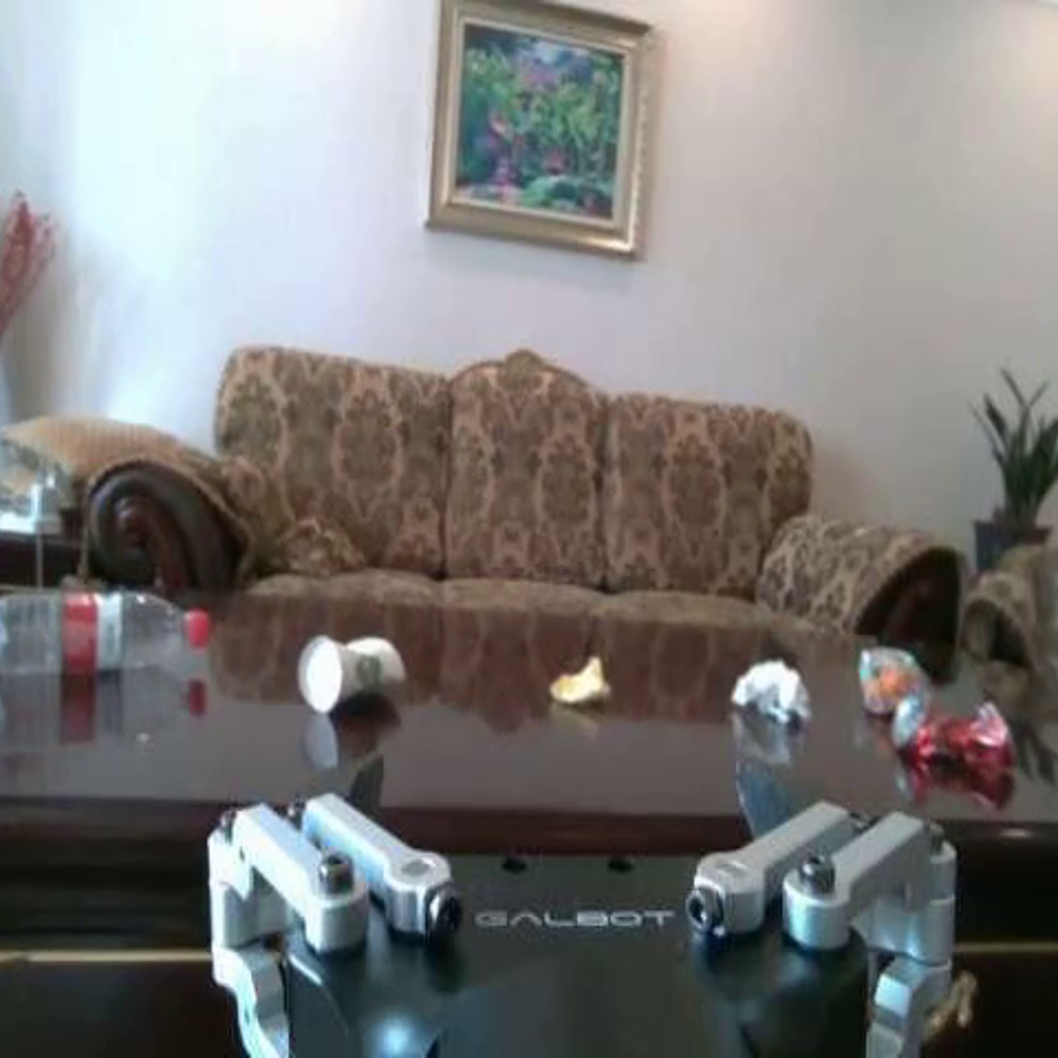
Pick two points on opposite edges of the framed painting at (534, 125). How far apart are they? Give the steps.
Actual size ≈ 79.5 cm
Opposite edges: (434, 119), (647, 133)
Size in the image = √((647 − 434)² + (133 − 119)²) = 213 px
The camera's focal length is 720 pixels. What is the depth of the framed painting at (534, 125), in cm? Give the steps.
Depth = focal length × actual size ÷ size in the image = 720 × 79.5 ÷ 213 = 268.7 cm
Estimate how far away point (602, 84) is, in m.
2.661
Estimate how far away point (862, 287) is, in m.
2.857
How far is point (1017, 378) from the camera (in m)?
2.963
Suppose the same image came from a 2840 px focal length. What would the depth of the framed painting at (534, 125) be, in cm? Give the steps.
Depth = focal length × actual size ÷ size in the image = 2840 × 79.5 ÷ 213 = 1060.0 cm
